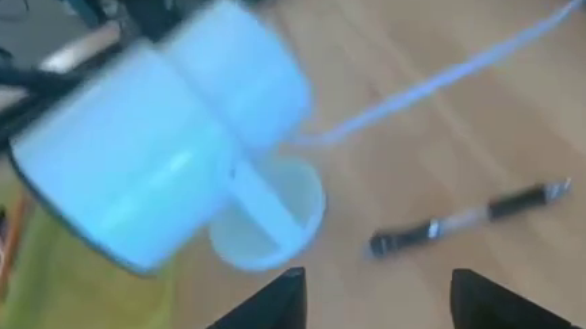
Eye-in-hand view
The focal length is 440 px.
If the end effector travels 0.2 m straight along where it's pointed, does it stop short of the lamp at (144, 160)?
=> No
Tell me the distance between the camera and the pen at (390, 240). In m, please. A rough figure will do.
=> 0.31
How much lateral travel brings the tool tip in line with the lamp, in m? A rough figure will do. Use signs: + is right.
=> -0.12
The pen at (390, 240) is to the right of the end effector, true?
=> Yes
